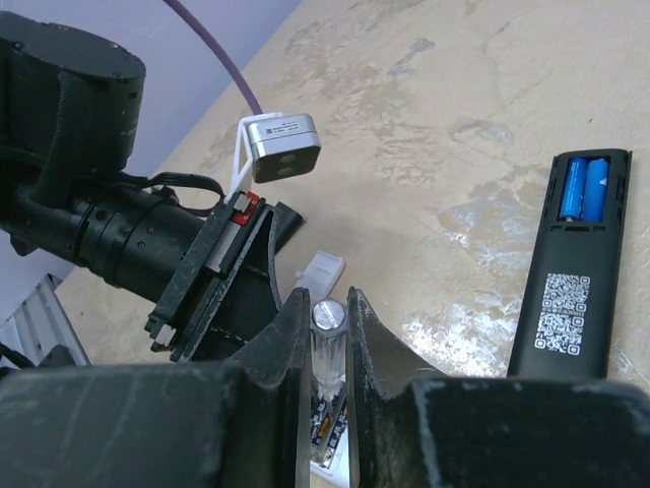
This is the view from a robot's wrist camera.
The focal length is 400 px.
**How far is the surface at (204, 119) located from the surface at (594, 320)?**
roughly 591 millimetres

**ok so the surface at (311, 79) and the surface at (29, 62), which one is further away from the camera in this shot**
the surface at (311, 79)

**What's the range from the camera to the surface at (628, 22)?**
roughly 284 millimetres

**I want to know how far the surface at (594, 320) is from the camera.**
roughly 179 millimetres

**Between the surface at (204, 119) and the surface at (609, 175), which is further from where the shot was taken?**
the surface at (204, 119)

